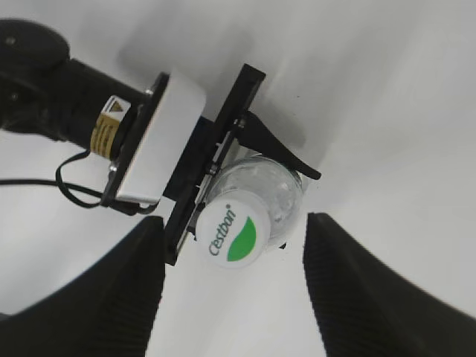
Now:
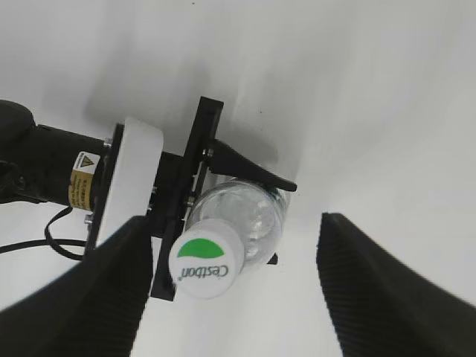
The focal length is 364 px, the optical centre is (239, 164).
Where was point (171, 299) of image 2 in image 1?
[172, 263]
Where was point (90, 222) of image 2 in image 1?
[114, 170]
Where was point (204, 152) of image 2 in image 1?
[235, 122]
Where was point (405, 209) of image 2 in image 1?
[423, 222]
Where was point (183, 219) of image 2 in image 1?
[198, 186]
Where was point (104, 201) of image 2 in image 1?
[133, 152]
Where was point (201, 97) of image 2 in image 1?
[245, 65]
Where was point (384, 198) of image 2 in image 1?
[404, 206]
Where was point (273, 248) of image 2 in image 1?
[290, 232]
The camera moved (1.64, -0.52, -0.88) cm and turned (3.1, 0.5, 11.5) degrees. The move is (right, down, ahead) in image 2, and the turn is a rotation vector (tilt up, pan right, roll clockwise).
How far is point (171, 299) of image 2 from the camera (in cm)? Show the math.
Match in image 1: (172, 263)
Lens distortion: small
Without the rotation = (172, 263) rotated by (-3.1, -0.5, -11.5) degrees = (191, 297)
Parallax in x = 191 − 171 = 20 px
Pixels from centre = 191 − 239 = -48 px
Depth = (focal length × move right − pixels from centre × move ahead) / parallax = (364 × 1.64 − (-48) × (-0.88)) / 20 = (596.96 − 42.24) / 20 = 554.72 / 20 = 27.7 cm
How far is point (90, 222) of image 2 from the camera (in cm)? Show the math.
Match in image 1: (114, 170)
Lens distortion: small
Without the rotation = (114, 170) rotated by (-3.1, -0.5, -11.5) degrees = (116, 215)
Parallax in x = 116 − 90 = 26 px
Pixels from centre = 116 − 239 = -123 px
Depth = (focal length × move right − pixels from centre × move ahead) / parallax = (364 × 1.64 − (-123) × (-0.88)) / 26 = (596.96 − 108.24) / 26 = 488.72 / 26 = 18.8 cm
